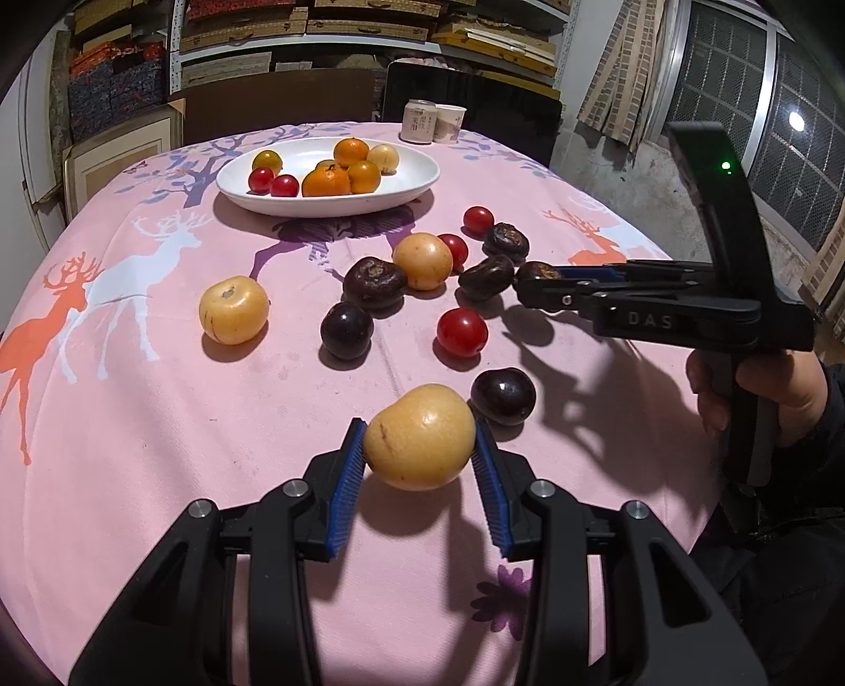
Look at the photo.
(1) If someone said the dark plum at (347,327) is nearer the camera than the large orange mandarin at (330,179), would they be right or wrong?
Solution: right
(2) Suppose the wrist-camera picture is spun 180 degrees. Of the dark plum or the large orange mandarin at (330,179), which ends up closer to the image's top?
Solution: the dark plum
(3) Which statement about distance from the camera is false: the large orange mandarin at (330,179) is nearer or the dark plum is nearer?
Solution: the large orange mandarin is nearer
(4) If the image is turned a quarter turn counterclockwise, does the large orange mandarin at (330,179) end up lower or higher than the red tomato at (462,332)?
Solution: lower
(5) Which side edge of the image does the red tomato at (462,332) fail to be nearer to than the large orange mandarin at (330,179), right or left?
Solution: left
